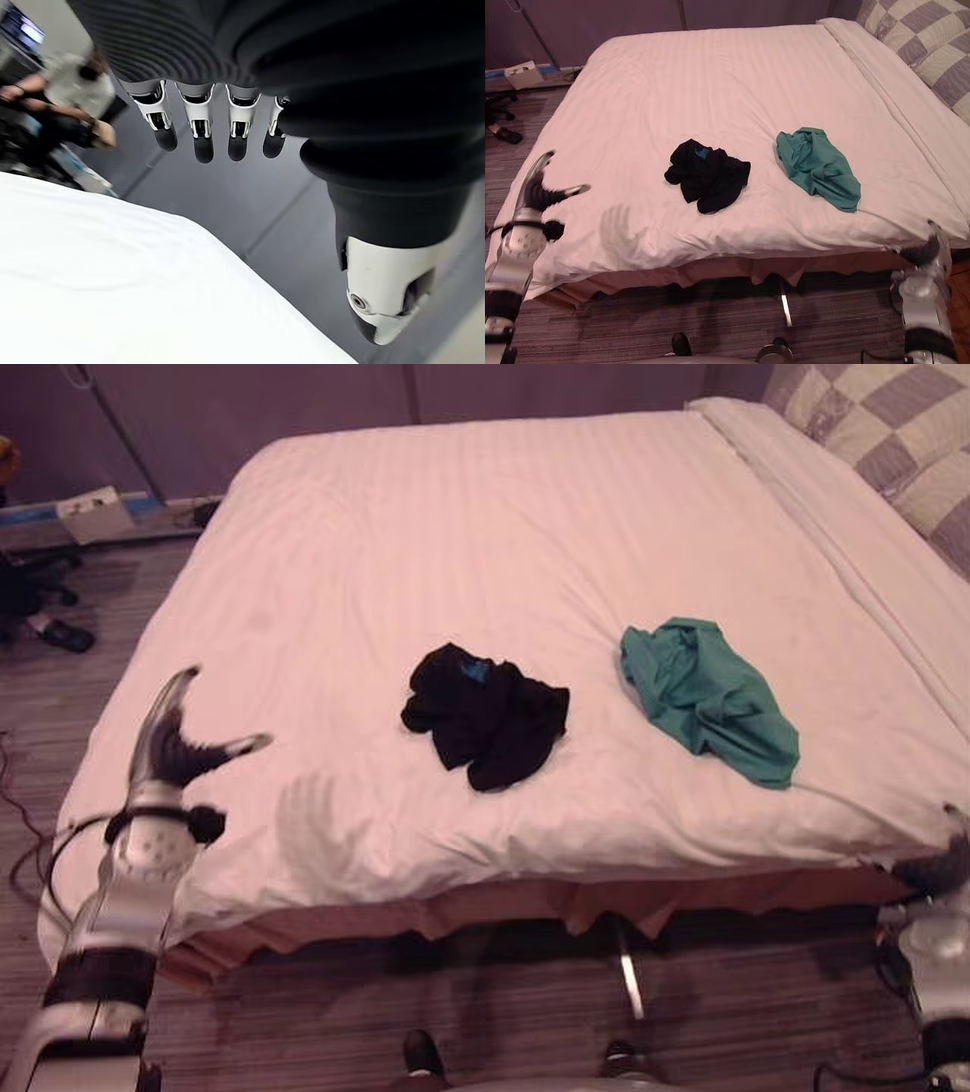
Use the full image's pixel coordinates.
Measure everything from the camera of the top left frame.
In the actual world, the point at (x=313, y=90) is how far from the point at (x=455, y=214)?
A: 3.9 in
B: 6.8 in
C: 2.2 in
C
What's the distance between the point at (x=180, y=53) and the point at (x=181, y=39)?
0.3 in.
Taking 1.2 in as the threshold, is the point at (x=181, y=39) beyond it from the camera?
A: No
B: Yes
B
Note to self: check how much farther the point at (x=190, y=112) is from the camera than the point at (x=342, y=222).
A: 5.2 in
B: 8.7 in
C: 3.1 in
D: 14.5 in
C
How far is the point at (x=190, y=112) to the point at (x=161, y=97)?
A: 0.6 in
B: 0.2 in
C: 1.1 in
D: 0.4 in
C
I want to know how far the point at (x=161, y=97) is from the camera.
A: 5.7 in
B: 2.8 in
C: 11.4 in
A
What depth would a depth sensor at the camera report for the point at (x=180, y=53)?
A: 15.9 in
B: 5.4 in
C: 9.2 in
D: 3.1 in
D
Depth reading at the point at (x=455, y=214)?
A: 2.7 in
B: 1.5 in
A
